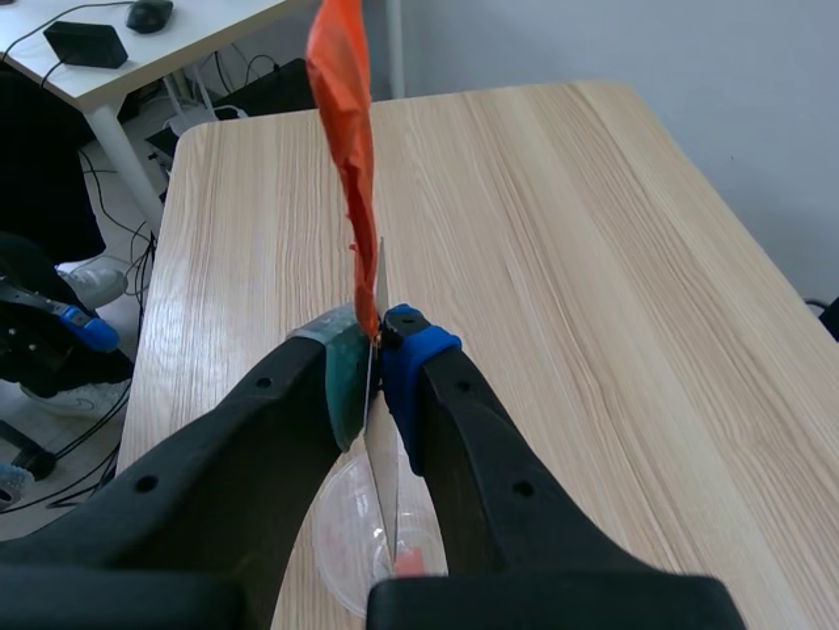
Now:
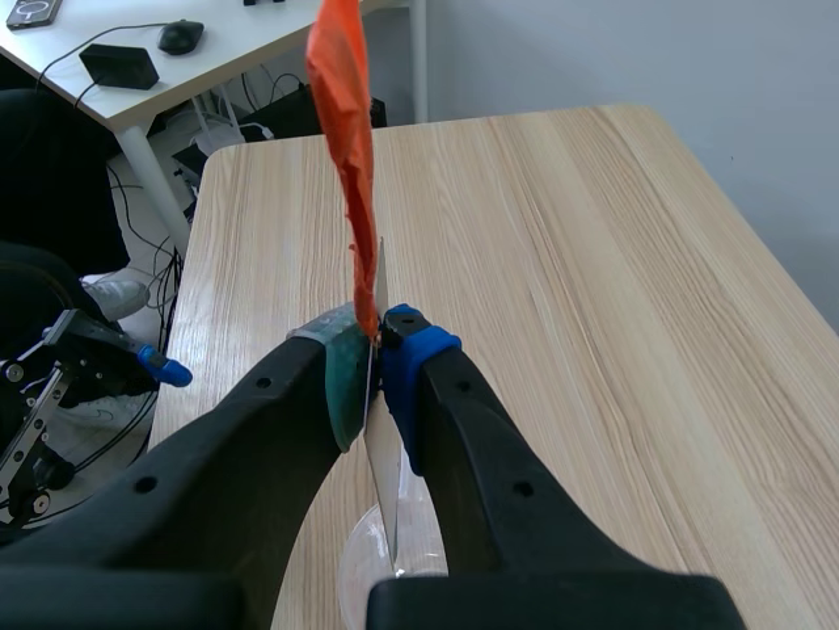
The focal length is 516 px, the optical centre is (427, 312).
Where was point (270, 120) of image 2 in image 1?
[245, 101]
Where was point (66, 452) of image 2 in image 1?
[46, 442]
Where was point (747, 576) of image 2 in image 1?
[713, 525]
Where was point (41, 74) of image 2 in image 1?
[4, 53]
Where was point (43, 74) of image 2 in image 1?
[7, 53]
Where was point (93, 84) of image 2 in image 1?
[59, 63]
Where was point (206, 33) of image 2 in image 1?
[175, 11]
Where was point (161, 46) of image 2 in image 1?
[130, 24]
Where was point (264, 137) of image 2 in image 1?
[238, 117]
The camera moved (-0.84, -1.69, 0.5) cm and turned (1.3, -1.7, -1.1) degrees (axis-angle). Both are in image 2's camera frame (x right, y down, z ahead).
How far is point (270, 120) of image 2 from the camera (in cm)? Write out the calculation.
Same point in image 1: (245, 101)
Lens distortion: small
With the camera's turn undone = (245, 101) rotated by (-1.3, 1.7, 1.1) degrees = (267, 113)
Disparity in y = 113 − 120 = -7 px, too small to triangulate
Estimated depth ≈ 117.8 cm
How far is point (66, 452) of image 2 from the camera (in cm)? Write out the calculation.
Same point in image 1: (46, 442)
Lens distortion: small
With the camera's turn undone = (46, 442) rotated by (-1.3, 1.7, 1.1) degrees = (65, 445)
Disparity in y = 445 − 452 = -7 px, too small to triangulate
Estimated depth ≈ 110.2 cm
